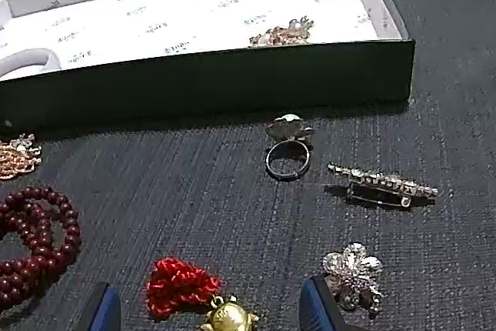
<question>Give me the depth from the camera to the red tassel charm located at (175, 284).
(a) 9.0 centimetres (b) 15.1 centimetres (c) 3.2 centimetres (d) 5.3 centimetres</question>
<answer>b</answer>
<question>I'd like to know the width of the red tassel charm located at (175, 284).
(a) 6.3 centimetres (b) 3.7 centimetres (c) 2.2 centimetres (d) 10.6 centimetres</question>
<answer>c</answer>
